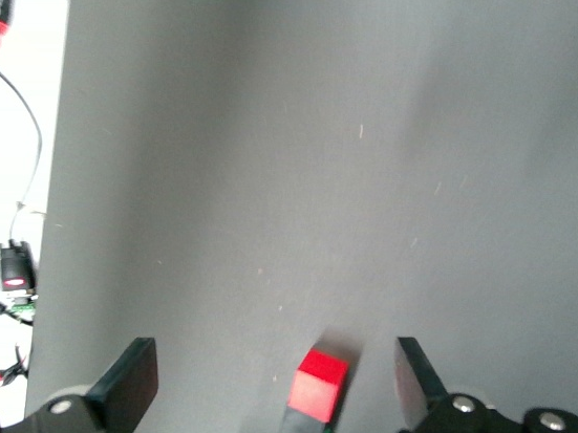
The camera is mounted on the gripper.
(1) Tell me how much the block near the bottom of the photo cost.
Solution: I can't tell its price from a photo.
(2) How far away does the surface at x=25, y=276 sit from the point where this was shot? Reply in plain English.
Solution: I'd say 475 mm.
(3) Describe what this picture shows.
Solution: A camera on a gripper looks down at a plain grey surface, with a red block near the bottom between two dark gripper fingers and some cables and electronics on a bright area at the left edge.
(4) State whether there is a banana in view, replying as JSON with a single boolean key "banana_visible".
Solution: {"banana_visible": false}
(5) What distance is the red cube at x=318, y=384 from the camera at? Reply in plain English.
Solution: It's roughly 318 mm from the lens.
